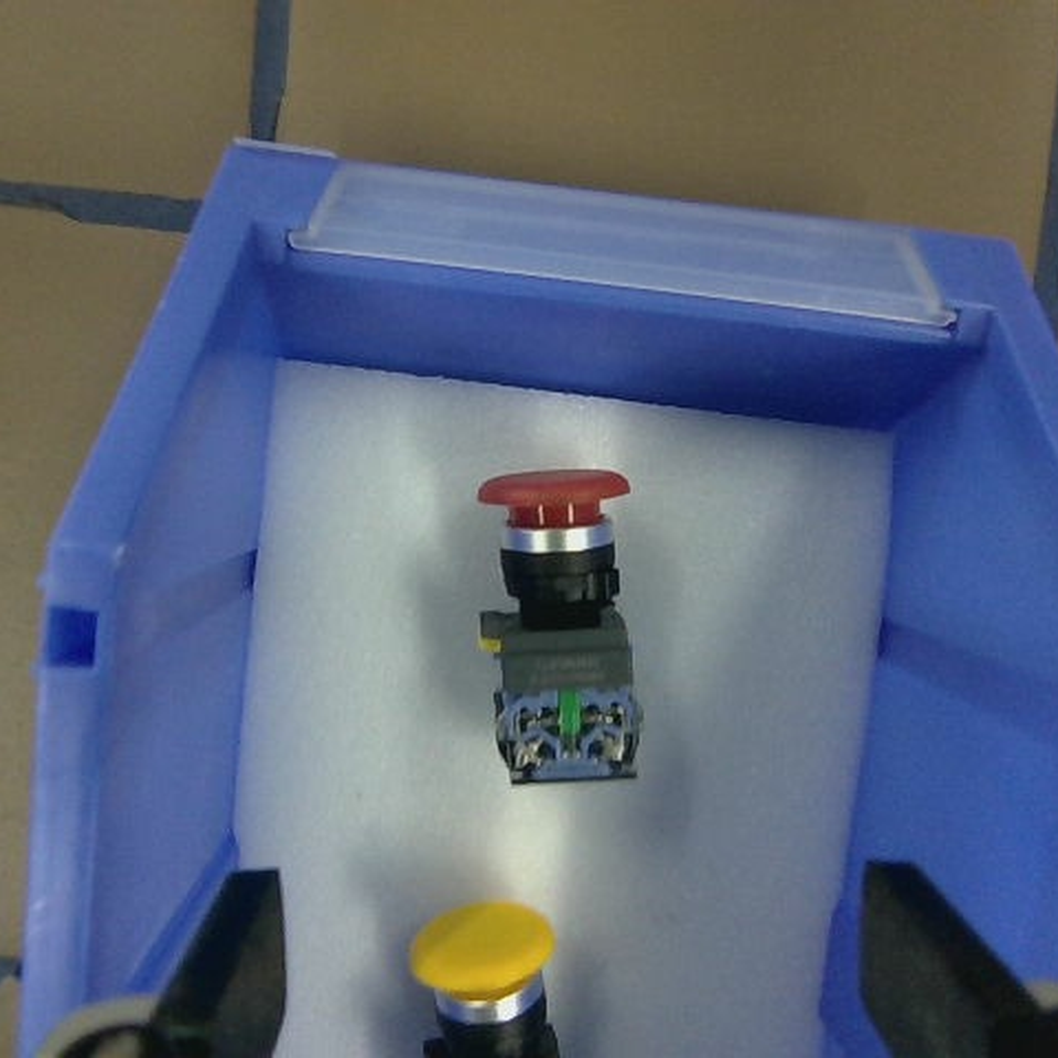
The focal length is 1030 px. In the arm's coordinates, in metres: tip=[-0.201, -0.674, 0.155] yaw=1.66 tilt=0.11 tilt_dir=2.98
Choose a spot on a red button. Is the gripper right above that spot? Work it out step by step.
Red button: pixel (558, 640)
Where the gripper would land: (530, 757)
Gap right in the picture: about 0.008 m
Gap up in the picture: about 0.029 m
Picture right, in the arm's axes = (cos(yaw), sin(yaw)) = (cos(1.66), sin(1.66)) = (-0.089, 0.996)
Picture up, in the arm's axes = (-sin(yaw), cos(yaw)) = (-0.996, -0.089)
Move = gap right * picture right + gap up * picture up = 0.008 * (-0.089, 0.996) + 0.029 * (-0.996, -0.089) = (-0.030, 0.005) m
New position = tip + move = (-0.201, -0.674) + (-0.030, 0.005) = (-0.231, -0.669) m
Distance to move = sqrt((-0.030)^2 + 0.005^2) = 0.030 m
Lined up (within 0.02 m)? 0.030 >= 0.02, so no
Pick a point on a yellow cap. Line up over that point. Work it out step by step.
Yellow cap: pixel (483, 955)
Where the gripper would land: (530, 757)
Gap right in the picture: about -0.013 m
Gap up in the picture: about -0.053 m
Picture right, in the arm's axes = (cos(yaw), sin(yaw)) = (cos(1.66), sin(1.66)) = (-0.089, 0.996)
Picture up, in the arm's axes = (-sin(yaw), cos(yaw)) = (-0.996, -0.089)
Move = gap right * picture right + gap up * picture up = -0.013 * (-0.089, 0.996) + (-0.053) * (-0.996, -0.089) = (0.054, -0.008) m
New position = tip + move = (-0.201, -0.674) + (0.054, -0.008) = (-0.147, -0.682) m
Distance to move = sqrt(0.054^2 + (-0.008)^2) = 0.055 m
Lined up before moving (within 0.02 m)? 0.055 >= 0.02, so no
